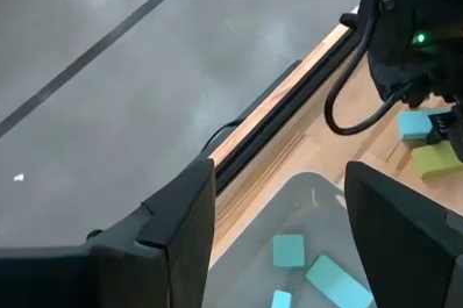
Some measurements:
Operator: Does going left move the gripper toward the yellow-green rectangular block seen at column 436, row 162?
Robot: no
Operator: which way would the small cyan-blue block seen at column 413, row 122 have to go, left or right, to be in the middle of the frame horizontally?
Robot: left
